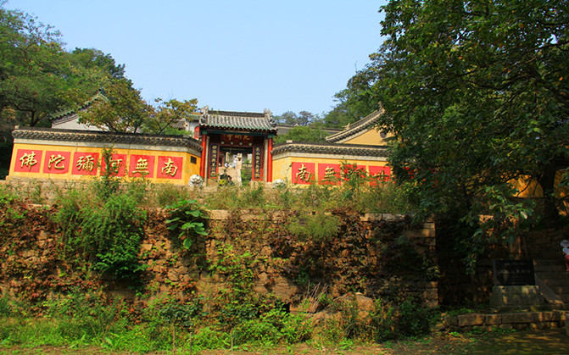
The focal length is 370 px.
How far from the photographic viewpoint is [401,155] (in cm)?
913

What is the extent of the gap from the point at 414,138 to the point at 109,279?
7208 mm

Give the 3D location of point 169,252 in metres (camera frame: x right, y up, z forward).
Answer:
(-2.36, -1.53, 7.48)

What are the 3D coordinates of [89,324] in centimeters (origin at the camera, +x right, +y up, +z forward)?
(-351, -265, 657)

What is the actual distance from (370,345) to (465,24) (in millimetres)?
5606

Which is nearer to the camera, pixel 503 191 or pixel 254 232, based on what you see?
pixel 503 191

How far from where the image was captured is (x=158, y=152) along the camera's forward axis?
15.3m

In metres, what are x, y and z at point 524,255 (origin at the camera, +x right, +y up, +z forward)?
(6.19, -2.01, 9.41)

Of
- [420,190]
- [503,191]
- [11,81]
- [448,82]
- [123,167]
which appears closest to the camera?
[503,191]

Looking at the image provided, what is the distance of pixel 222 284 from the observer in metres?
7.31

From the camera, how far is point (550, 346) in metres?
6.34

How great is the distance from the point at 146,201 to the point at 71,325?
9.34 ft

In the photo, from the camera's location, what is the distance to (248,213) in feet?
25.6

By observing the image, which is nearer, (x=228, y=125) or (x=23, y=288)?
(x=23, y=288)

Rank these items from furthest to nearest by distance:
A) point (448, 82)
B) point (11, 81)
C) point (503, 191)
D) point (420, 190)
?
point (11, 81)
point (420, 190)
point (448, 82)
point (503, 191)

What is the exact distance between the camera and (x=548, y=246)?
11.0 meters

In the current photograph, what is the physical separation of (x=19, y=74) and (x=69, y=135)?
11266 mm

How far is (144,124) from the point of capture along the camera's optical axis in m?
20.6

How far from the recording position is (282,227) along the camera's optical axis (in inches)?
302

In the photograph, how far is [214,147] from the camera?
699 inches

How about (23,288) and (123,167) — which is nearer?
(23,288)

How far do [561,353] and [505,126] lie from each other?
380 cm

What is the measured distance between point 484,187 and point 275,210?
4.07 m
